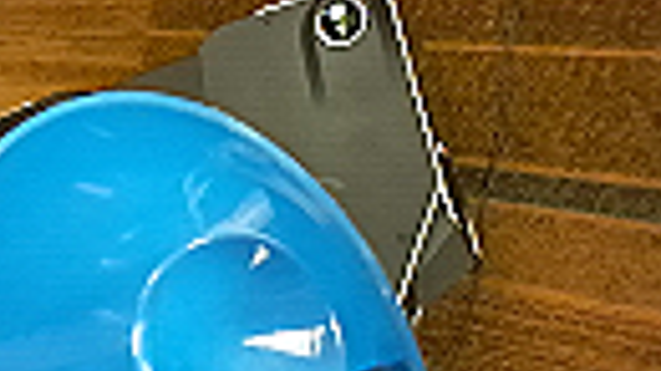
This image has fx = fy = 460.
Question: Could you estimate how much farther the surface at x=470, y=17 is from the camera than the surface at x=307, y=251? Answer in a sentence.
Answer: The difference in camera distance, the surface at x=470, y=17 minus the surface at x=307, y=251, is 561 millimeters.

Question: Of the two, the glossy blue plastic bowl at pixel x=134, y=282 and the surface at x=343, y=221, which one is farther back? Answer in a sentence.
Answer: As for the glossy blue plastic bowl at pixel x=134, y=282 and the surface at x=343, y=221, the farther away is the glossy blue plastic bowl at pixel x=134, y=282.

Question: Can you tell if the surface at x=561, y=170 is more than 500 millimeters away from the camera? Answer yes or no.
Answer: yes

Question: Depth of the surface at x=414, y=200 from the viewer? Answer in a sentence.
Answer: Along the camera's viewing axis, the surface at x=414, y=200 is 434 millimeters out.

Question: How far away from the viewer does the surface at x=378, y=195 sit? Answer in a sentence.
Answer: Judging by eye, the surface at x=378, y=195 is 444 millimeters from the camera.

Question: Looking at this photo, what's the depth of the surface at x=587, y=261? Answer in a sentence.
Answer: The surface at x=587, y=261 sits 644 millimeters from the camera.

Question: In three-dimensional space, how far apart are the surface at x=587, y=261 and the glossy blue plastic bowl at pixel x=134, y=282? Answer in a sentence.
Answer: A straight line from the surface at x=587, y=261 to the glossy blue plastic bowl at pixel x=134, y=282 would be 639 millimeters long.

